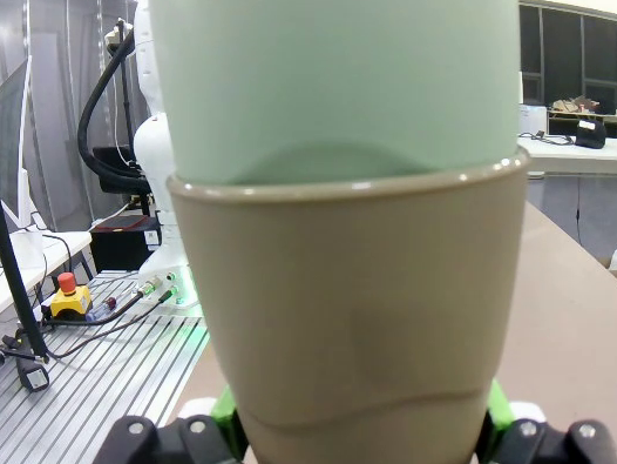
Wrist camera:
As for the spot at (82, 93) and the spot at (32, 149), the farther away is the spot at (82, 93).
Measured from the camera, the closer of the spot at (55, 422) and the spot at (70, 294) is the spot at (55, 422).
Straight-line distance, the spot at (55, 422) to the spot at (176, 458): 63.2 cm.
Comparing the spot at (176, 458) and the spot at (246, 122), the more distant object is the spot at (176, 458).
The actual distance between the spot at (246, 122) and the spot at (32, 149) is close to 392.9 cm.
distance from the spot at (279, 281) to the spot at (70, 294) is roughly 92.5 cm
